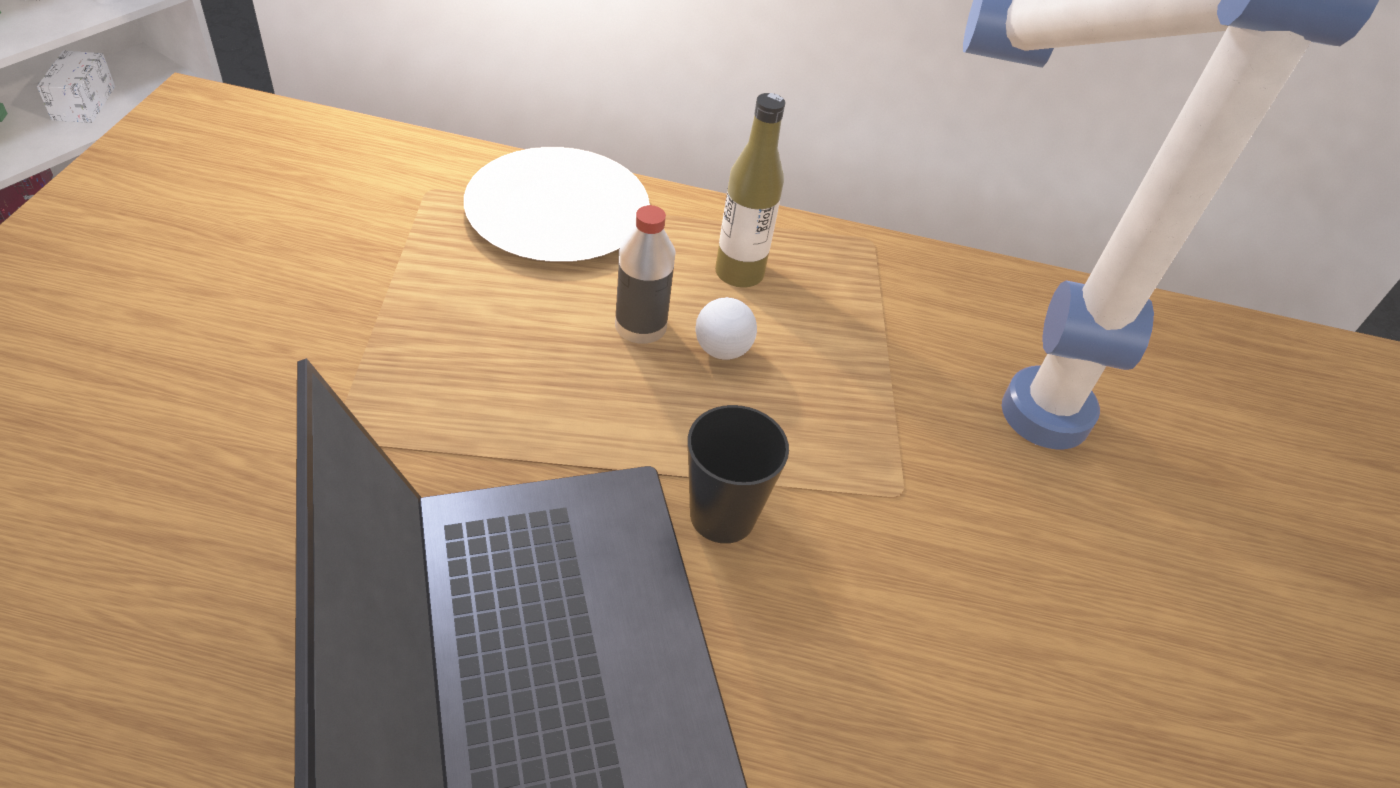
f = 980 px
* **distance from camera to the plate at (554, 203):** 122.4 centimetres
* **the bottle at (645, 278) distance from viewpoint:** 101.3 centimetres
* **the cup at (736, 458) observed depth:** 93.2 centimetres
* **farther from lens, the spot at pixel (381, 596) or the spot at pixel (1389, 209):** the spot at pixel (1389, 209)
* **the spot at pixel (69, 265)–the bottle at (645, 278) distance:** 63.3 centimetres
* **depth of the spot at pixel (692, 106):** 146.2 centimetres
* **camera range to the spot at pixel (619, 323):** 107.8 centimetres
